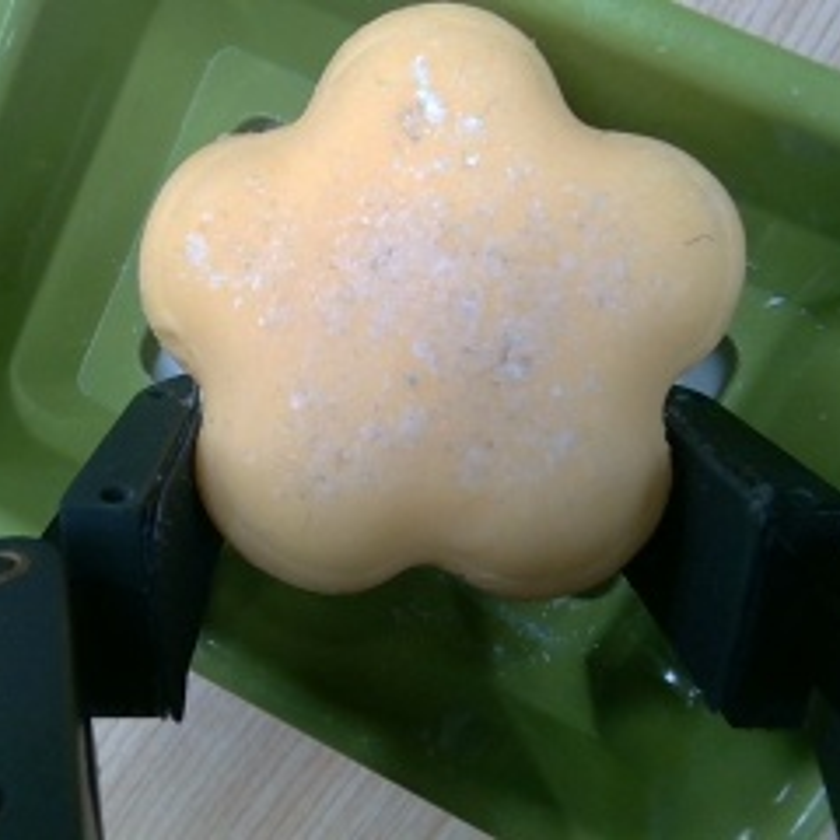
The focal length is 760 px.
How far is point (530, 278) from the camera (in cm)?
6.9
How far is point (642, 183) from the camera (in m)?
0.069
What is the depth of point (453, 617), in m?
0.117
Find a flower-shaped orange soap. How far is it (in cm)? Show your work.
Location: (439, 264)
Endpoints: (258, 561), (580, 124)
Size in the image = √((580 − 258)² + (561 − 124)²) = 543 px
Actual size ≈ 5.2 cm
Distance from the camera = focal length × actual size / size in the image = 760 × 5.2 / 543 = 7.3 cm
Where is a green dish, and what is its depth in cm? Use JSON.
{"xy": [516, 708], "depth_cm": 10.9}
